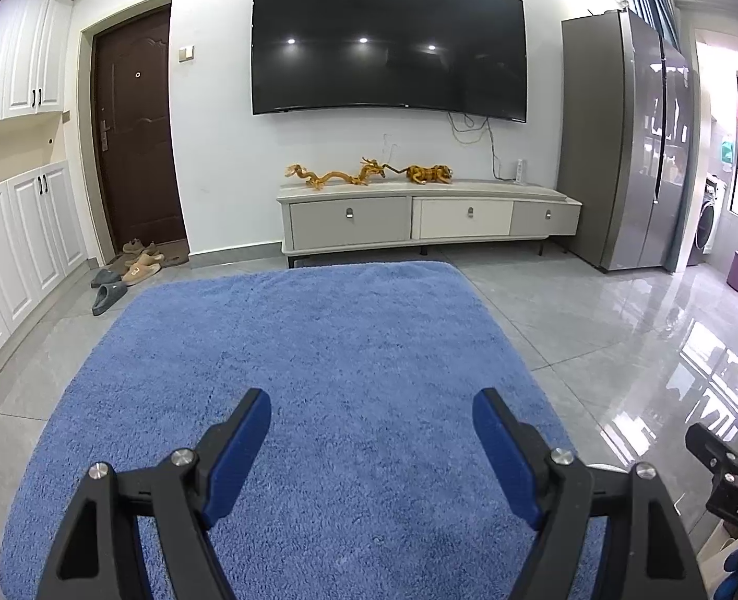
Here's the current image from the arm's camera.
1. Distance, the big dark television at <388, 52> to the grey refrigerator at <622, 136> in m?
Somewhere around 1.41 metres.
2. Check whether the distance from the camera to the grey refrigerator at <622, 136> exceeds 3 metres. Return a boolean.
false
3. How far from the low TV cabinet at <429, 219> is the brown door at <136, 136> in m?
roughly 2.19 metres
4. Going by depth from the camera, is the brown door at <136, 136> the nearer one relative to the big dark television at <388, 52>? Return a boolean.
false
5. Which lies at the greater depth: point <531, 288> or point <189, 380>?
I think point <531, 288>.
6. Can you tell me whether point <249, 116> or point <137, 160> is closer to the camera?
Closer: point <249, 116>
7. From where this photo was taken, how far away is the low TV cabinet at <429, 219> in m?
About 1.59 metres.
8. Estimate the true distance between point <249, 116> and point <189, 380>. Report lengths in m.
~1.55 metres
